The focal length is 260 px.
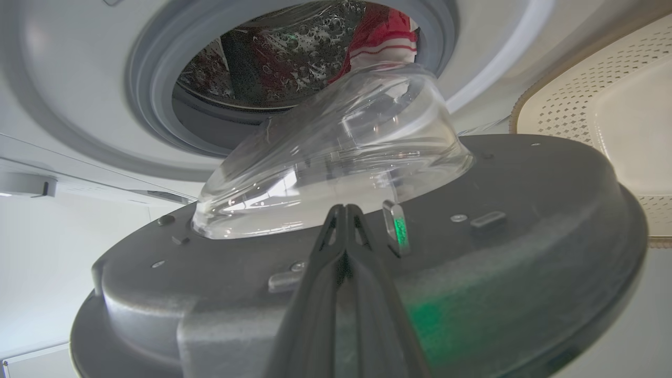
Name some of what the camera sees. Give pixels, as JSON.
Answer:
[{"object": "glass bowl", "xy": [336, 158]}]

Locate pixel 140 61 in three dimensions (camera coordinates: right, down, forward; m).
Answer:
(-0.118, -0.076, 0.155)

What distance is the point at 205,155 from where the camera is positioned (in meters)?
0.28

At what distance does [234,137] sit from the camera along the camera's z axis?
0.955 ft

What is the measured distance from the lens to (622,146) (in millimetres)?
331

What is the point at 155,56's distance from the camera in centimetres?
15.4

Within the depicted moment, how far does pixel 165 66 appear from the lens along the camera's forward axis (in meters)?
0.16

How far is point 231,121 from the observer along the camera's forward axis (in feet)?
0.94

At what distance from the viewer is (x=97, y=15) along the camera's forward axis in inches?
4.81

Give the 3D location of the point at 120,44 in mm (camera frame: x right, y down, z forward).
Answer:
(-120, -79, 141)

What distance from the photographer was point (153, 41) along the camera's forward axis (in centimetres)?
14.5
